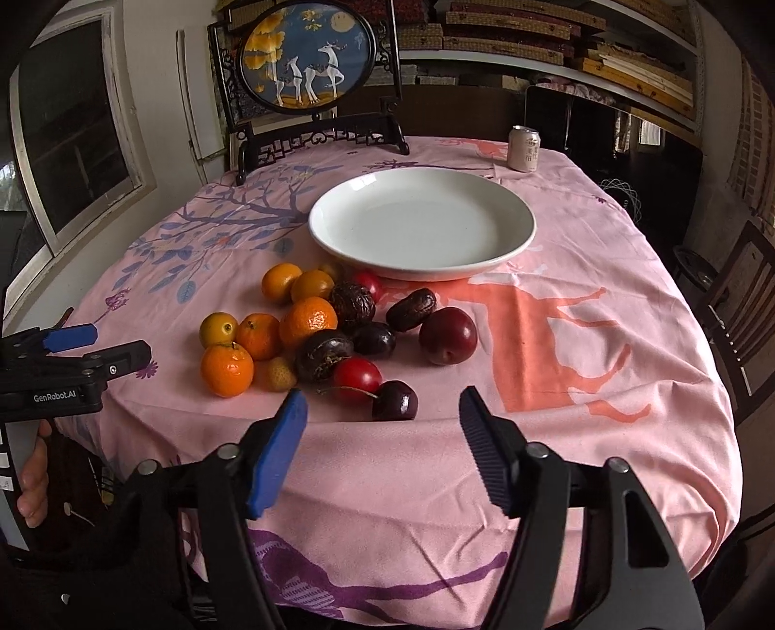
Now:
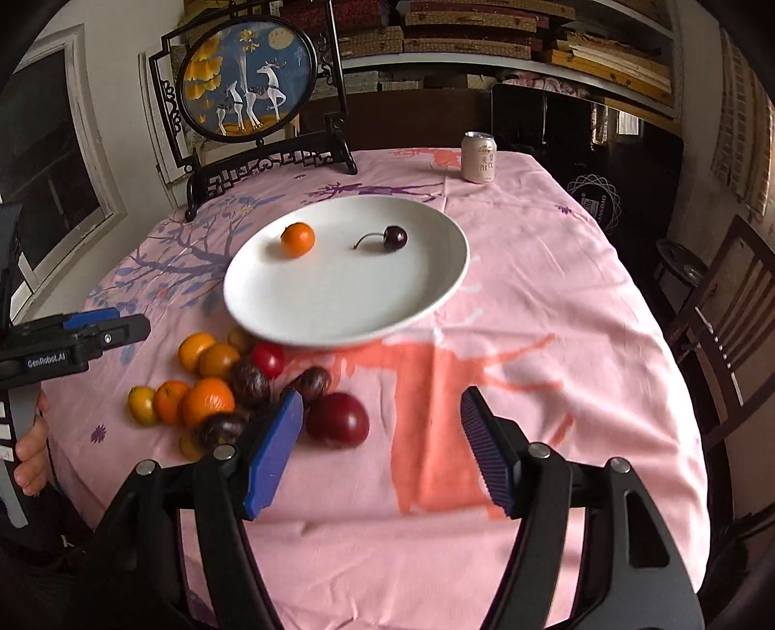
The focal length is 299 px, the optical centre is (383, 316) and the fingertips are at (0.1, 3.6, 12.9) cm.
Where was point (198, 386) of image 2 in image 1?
[297, 307]
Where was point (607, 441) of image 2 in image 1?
[657, 369]
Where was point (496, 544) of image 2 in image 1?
[592, 444]
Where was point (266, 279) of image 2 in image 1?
[357, 220]
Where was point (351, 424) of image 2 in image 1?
[466, 334]
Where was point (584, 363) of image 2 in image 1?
[630, 312]
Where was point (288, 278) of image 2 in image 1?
[376, 222]
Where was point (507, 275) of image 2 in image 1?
[561, 242]
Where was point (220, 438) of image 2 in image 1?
[327, 357]
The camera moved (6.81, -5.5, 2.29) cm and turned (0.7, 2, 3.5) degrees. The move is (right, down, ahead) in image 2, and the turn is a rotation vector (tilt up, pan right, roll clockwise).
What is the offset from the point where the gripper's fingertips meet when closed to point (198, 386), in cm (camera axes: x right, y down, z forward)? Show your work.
Match in image 1: (297, 307)
Lens distortion: too large to triangulate
Depth ≈ 18.1 cm
Right of the camera ≈ -13.4 cm
Down from the camera ≈ 5.1 cm
Offset = (right, down, depth) − fingertips = (-13.4, 5.1, 18.1) − (0.1, 3.6, 12.9) = (-13.5, 1.5, 5.2) cm
Between the fingers? no
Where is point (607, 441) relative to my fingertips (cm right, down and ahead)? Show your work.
Match in image 1: (657, 369)
Lens distortion: too large to triangulate
Depth ≈ 15.0 cm
Right of the camera ≈ 15.6 cm
Down from the camera ≈ 8.7 cm
Offset = (right, down, depth) − fingertips = (15.6, 8.7, 15.0) − (0.1, 3.6, 12.9) = (15.5, 5.1, 2.1) cm
Between the fingers? no
